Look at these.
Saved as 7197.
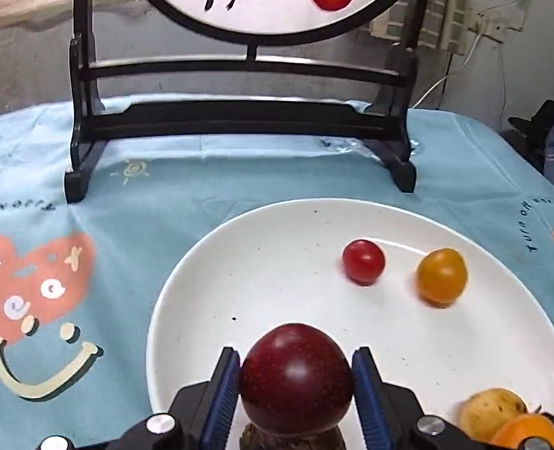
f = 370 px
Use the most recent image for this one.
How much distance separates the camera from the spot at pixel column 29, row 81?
roughly 79.9 centimetres

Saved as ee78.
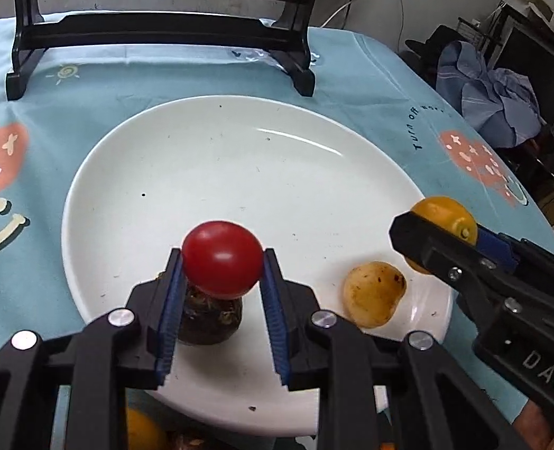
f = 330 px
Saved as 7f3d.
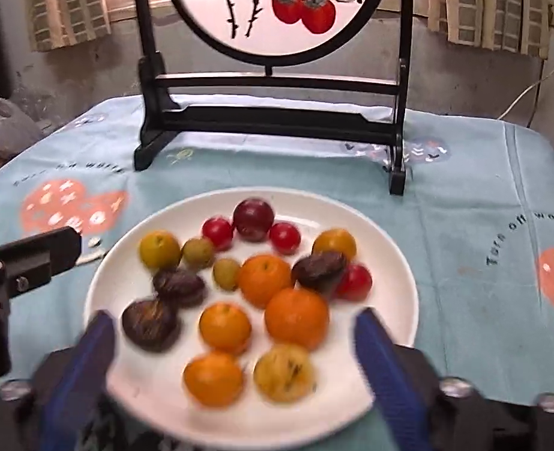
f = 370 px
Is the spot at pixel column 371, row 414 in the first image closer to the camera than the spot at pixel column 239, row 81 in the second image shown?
yes

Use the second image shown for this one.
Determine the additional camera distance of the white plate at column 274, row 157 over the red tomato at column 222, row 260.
roughly 16.3 centimetres

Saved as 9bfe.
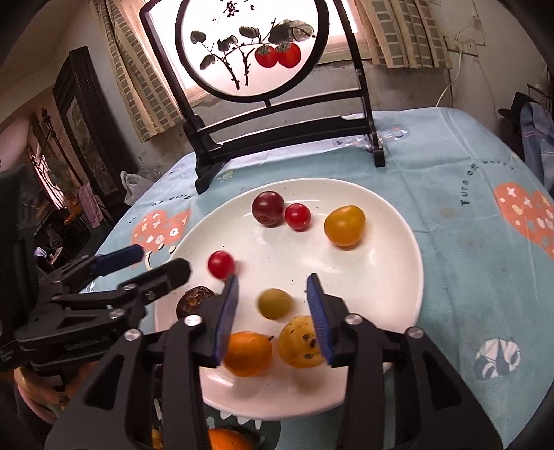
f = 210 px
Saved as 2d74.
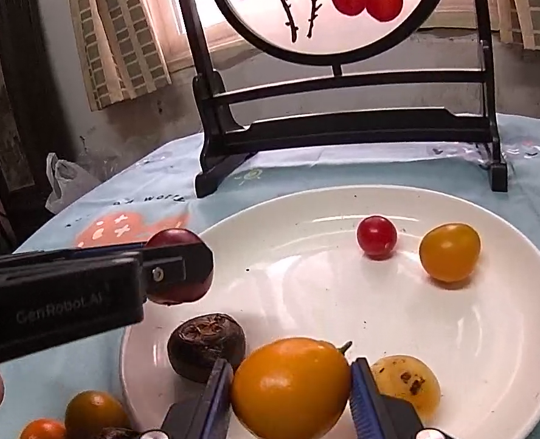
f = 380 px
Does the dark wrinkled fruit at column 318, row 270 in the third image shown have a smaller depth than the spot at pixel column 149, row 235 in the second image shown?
no

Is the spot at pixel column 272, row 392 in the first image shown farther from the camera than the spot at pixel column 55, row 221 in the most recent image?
no

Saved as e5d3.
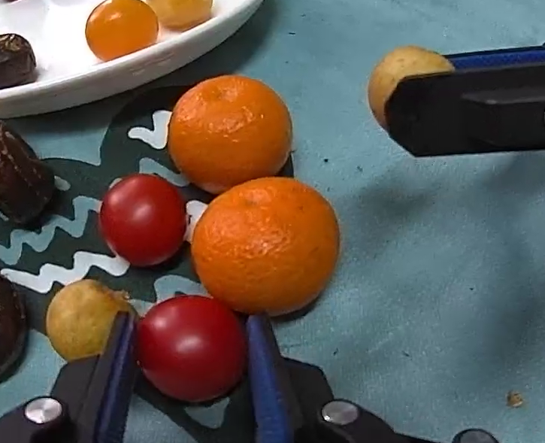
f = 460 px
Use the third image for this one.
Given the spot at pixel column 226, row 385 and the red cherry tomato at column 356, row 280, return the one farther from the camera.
the red cherry tomato at column 356, row 280

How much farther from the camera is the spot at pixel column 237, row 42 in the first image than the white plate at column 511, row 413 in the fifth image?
21.5 centimetres

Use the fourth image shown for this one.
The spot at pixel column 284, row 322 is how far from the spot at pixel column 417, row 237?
roughly 14.9 centimetres

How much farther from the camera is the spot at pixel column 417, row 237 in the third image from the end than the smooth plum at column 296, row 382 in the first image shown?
7.4 centimetres

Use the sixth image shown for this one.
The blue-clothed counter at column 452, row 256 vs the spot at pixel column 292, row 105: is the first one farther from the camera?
no

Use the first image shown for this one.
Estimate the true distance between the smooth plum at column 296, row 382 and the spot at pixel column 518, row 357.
roughly 19.1 centimetres

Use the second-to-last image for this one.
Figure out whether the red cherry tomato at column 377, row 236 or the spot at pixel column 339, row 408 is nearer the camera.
the spot at pixel column 339, row 408

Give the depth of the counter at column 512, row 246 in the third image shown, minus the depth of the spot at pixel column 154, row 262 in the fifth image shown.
18.2 centimetres

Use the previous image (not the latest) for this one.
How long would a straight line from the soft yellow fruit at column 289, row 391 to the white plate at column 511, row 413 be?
roughly 10.0 centimetres

